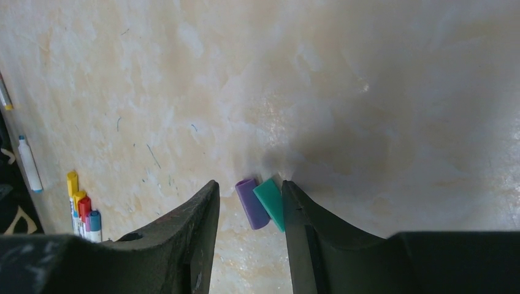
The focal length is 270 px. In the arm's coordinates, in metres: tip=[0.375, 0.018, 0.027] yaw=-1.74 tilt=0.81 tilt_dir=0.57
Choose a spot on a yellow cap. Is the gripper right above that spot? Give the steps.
Yellow cap: at (71, 176)
Going straight down, the gripper lands at: (264, 178)
Gap right in the picture ~ -0.314 m
Gap up in the picture ~ -0.078 m
Picture right, in the arm's axes = (cos(yaw), sin(yaw)) = (cos(-1.74), sin(-1.74)) = (-0.168, -0.986)
Picture up, in the arm's axes = (-sin(yaw), cos(yaw)) = (0.986, -0.168)
Move = gap right * picture right + gap up * picture up = -0.314 * (-0.168, -0.986) + (-0.078) * (0.986, -0.168) = (-0.024, 0.323) m
New position = tip + move = (0.375, 0.018) + (-0.024, 0.323) = (0.351, 0.341) m
Distance to move = sqrt((-0.024)**2 + 0.323**2) = 0.324 m
Lined up (within 0.02 m)? 0.324 >= 0.02, so no
